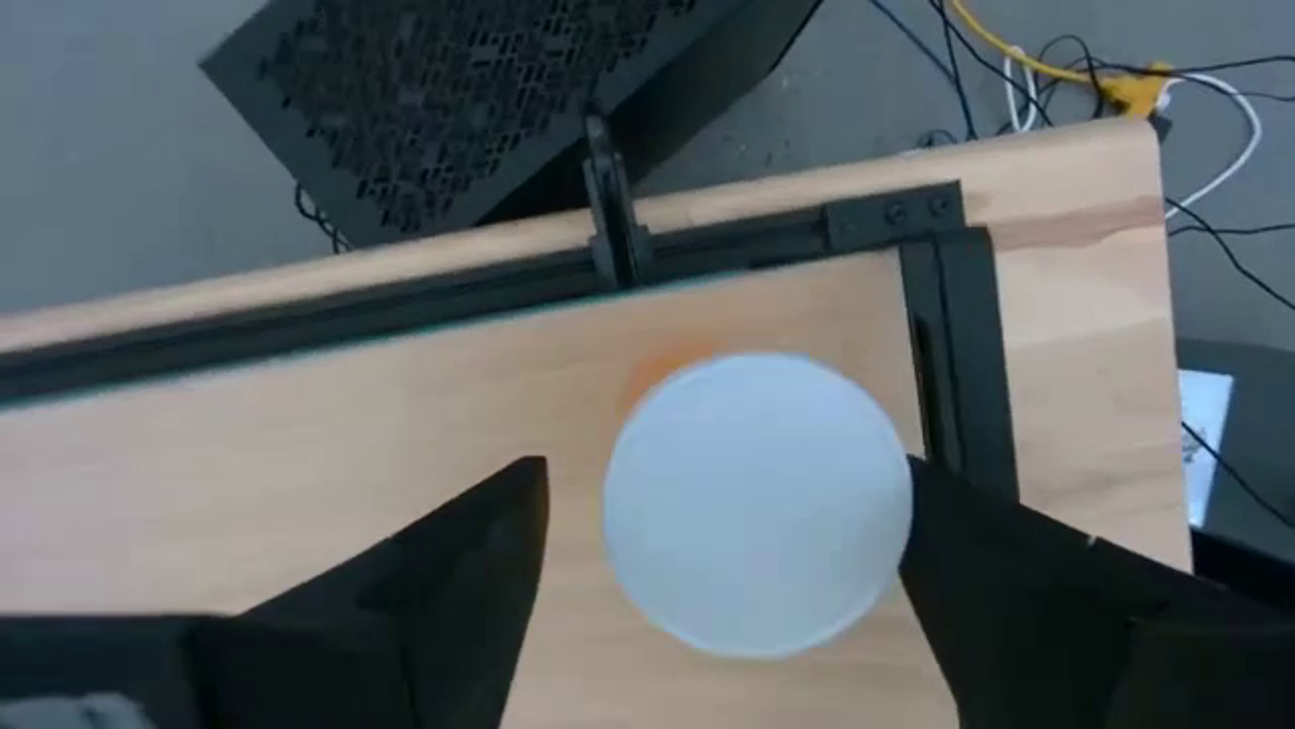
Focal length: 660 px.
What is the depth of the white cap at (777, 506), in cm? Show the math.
True size ≈ 4.2 cm
Edge pixels: (606, 506), (911, 506)
Size in the image = 911 - 606 = 305 px
Distance = focal length · true size / size in the image = 660 · 4.2 / 305 = 9.1 cm
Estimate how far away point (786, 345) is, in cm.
15.2
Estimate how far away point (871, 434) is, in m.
0.09
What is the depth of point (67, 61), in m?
0.41
